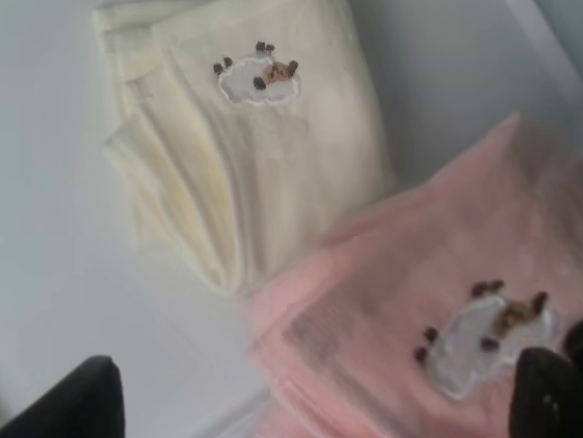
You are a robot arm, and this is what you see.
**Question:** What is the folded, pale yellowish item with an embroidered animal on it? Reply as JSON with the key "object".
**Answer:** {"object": "cloth"}

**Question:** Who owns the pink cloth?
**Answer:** Can't tell from the photo

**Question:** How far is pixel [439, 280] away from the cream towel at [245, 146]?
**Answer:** roughly 0.115m

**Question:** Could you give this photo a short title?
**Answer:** Two cloths with embroidered sheep

